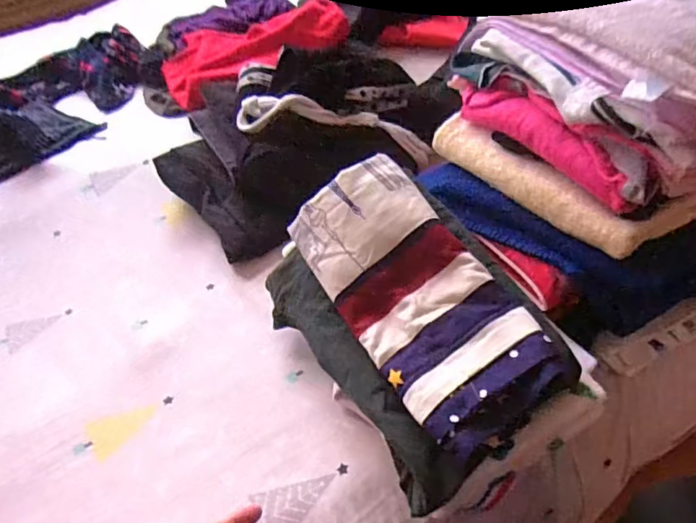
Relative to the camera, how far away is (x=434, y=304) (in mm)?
477

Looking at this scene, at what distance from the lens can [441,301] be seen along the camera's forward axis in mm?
475

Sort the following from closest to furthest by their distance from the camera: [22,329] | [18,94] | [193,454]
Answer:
[193,454] < [22,329] < [18,94]

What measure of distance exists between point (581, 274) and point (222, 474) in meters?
0.402

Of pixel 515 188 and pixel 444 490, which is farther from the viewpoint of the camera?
pixel 515 188

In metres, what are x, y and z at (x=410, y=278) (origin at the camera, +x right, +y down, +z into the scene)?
(0.059, 0.016, 0.493)

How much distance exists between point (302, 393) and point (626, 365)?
337 mm

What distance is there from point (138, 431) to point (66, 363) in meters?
0.151

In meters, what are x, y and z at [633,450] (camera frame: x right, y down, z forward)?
(0.308, 0.204, 0.568)

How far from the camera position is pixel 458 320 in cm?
46.2

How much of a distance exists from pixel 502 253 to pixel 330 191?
0.192 m

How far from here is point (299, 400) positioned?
1.825 feet

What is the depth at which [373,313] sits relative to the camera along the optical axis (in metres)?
0.492

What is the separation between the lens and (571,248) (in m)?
0.524

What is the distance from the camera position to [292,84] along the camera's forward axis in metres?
0.783

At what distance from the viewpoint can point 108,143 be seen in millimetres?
904

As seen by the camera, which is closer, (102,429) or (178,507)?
(178,507)

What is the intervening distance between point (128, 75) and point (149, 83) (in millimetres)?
46

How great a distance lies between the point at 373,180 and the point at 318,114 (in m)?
0.262

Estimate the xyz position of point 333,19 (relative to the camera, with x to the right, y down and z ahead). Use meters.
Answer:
(-0.026, -0.433, 0.940)

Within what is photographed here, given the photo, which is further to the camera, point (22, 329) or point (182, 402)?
point (22, 329)

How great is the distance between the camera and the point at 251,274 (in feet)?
2.229

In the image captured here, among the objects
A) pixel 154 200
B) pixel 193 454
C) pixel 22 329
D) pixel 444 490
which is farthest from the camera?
pixel 154 200
